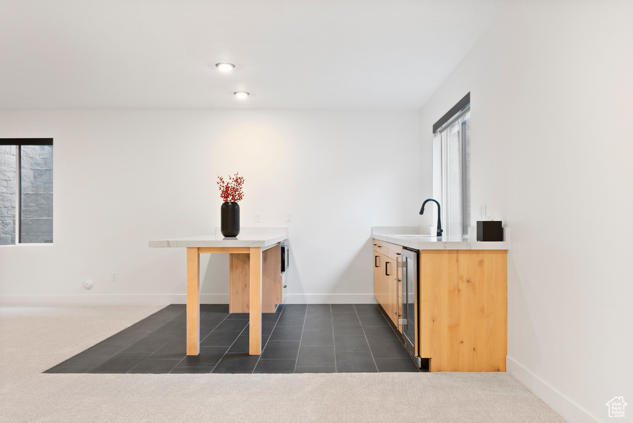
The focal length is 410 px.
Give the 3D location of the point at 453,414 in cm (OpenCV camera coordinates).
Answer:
(66, 98, 198)

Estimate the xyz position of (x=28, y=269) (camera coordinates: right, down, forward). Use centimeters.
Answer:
(-346, 70, 491)

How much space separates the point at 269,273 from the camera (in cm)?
440

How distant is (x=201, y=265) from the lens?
16.3ft

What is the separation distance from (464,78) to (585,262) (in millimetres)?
2032

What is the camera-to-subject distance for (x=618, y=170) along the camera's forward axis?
5.33ft

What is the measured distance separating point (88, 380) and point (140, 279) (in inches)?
103

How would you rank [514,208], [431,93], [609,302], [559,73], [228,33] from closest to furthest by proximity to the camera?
[609,302] → [559,73] → [514,208] → [228,33] → [431,93]

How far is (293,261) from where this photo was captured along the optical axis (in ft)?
16.1

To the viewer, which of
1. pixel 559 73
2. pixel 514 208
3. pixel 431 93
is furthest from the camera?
pixel 431 93

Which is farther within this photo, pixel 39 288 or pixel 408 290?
pixel 39 288

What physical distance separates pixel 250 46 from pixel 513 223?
227 centimetres

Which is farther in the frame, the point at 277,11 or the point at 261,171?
the point at 261,171

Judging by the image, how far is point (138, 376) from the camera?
8.20ft

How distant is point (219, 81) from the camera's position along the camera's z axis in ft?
13.0

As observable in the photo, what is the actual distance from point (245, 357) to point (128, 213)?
2900 mm

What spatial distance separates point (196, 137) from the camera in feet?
16.3

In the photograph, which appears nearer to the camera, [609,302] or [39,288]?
[609,302]

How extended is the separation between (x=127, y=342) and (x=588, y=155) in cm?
334

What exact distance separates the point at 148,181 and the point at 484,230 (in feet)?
13.0

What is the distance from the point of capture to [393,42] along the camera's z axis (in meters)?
3.08

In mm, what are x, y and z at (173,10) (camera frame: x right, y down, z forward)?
(-908, -1277, 2598)

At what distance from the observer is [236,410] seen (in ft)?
6.66
